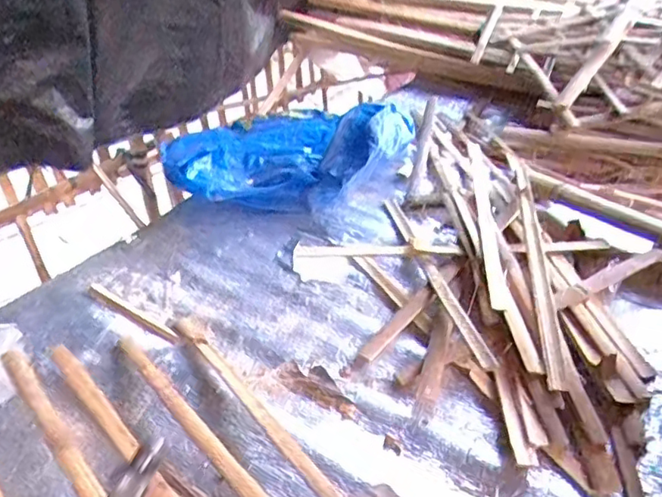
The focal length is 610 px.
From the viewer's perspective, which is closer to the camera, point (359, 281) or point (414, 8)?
point (359, 281)

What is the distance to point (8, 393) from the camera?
789 millimetres

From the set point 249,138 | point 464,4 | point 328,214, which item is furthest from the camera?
point 464,4

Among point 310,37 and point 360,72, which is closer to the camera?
point 310,37

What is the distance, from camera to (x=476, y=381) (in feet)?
2.627

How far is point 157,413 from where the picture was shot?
0.768 metres

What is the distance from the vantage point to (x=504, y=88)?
1.537 m

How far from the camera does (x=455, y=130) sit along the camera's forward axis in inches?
56.46

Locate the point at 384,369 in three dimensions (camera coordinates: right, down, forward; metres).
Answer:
(0.073, 0.166, 0.837)

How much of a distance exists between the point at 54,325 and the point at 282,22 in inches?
50.52

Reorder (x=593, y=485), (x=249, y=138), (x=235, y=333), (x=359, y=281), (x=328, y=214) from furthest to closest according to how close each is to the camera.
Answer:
(x=249, y=138) > (x=328, y=214) > (x=359, y=281) > (x=235, y=333) > (x=593, y=485)

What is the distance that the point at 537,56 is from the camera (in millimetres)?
1411

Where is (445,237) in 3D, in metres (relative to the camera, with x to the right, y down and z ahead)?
(0.201, -0.019, 1.068)

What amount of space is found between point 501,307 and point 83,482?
1.880 ft

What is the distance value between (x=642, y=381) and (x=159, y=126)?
137.3 centimetres

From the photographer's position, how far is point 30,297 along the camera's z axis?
0.956 meters

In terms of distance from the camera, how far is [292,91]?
216.8 cm

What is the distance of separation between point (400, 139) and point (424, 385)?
1.705 feet

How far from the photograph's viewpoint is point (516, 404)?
757 mm

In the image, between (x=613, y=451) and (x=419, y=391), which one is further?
(x=419, y=391)

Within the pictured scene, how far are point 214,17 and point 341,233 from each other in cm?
74.4

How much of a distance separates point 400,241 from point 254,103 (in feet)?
3.641

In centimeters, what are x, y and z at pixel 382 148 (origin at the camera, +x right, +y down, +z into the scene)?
(9.6, -18.5, 113.0)
